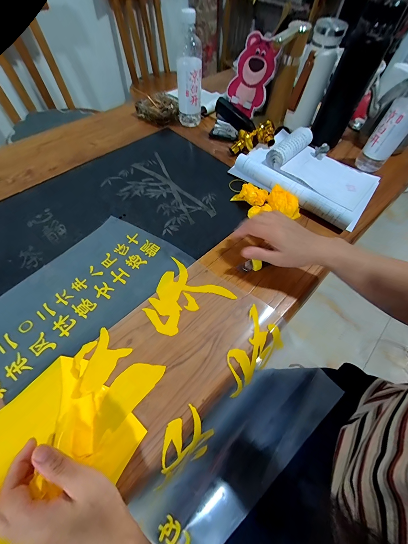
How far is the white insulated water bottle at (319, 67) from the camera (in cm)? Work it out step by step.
Edge pixels: (333, 17), (294, 130)
Real size ≈ 31.0 cm
Size in pixels = √((333 - 294)² + (130 - 17)²) = 120 px
Focal length ≈ 220 px
Distance = focal length · real size / size in pixels = 220 · 31.0 / 120 = 56.8 cm
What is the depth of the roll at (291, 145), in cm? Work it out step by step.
Edge pixels: (266, 164), (310, 130)
Real size ≈ 13.5 cm
Size in pixels = √((310 - 266)² + (164 - 130)²) = 56 px
Distance = focal length · real size / size in pixels = 220 · 13.5 / 56 = 53.0 cm
